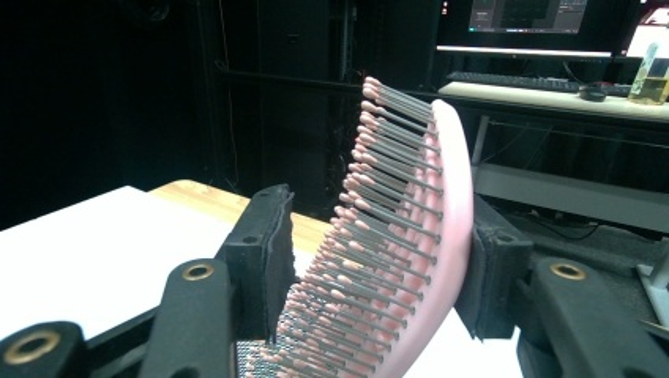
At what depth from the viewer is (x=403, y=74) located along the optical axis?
158.4 centimetres

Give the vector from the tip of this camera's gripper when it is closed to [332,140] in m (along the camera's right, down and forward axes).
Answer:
(-0.016, -0.243, 1.574)

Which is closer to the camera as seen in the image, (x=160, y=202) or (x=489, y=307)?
(x=489, y=307)

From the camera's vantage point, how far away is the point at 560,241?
1.61 m

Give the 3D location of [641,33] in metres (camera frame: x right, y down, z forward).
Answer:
(0.988, -0.500, 1.098)

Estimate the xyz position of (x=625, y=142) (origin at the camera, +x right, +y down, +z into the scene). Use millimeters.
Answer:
(1154, -184, 1346)

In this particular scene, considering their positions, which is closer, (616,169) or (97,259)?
(97,259)

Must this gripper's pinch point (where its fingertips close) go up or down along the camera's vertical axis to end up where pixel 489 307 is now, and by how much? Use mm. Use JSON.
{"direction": "down", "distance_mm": 19}

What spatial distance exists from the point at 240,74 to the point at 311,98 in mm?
306

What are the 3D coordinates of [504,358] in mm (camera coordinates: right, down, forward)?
(139, 138, 277)

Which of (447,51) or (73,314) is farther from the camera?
(447,51)

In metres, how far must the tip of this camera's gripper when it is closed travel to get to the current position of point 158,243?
0.37

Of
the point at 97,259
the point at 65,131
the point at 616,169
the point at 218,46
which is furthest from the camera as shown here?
the point at 616,169

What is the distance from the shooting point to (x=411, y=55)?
59.27 inches

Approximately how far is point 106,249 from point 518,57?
1.43 metres

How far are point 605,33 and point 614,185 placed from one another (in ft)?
1.98

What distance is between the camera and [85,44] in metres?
1.02

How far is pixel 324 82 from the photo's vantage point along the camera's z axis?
1.09 m

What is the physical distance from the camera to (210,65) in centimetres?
126.6

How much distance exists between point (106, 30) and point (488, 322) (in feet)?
4.37

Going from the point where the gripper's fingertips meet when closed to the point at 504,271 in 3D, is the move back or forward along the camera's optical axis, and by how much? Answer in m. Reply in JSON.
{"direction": "back", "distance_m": 0.042}

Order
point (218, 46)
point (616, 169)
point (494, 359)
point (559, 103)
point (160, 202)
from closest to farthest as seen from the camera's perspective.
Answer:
point (494, 359), point (160, 202), point (559, 103), point (218, 46), point (616, 169)

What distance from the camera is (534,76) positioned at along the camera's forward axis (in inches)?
50.92

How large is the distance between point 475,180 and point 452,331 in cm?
136.2

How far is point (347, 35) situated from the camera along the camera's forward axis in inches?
67.48

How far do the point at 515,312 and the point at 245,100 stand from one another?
53.46 inches

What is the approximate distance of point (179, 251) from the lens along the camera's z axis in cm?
39.1
